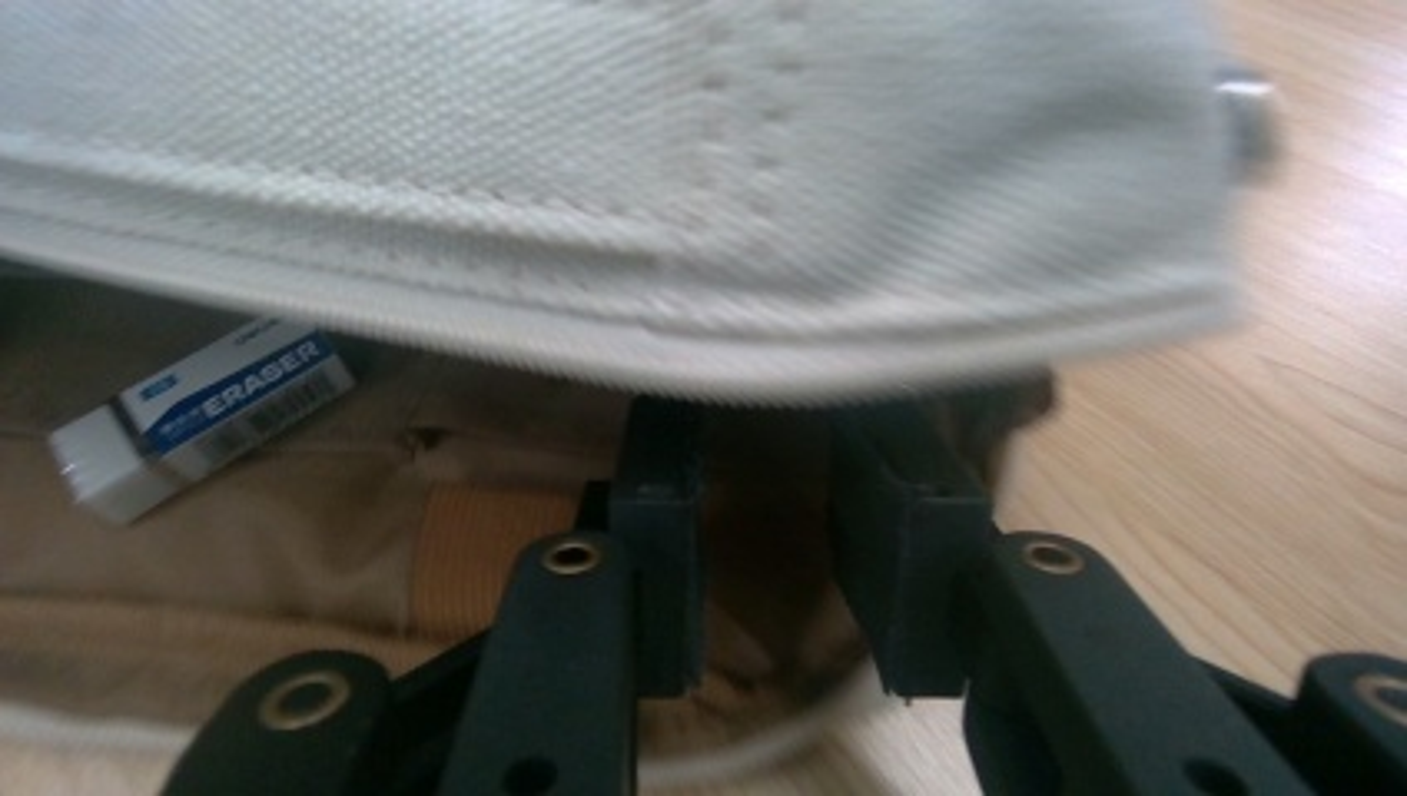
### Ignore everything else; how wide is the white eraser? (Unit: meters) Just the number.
0.019

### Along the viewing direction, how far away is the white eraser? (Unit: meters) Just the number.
0.121

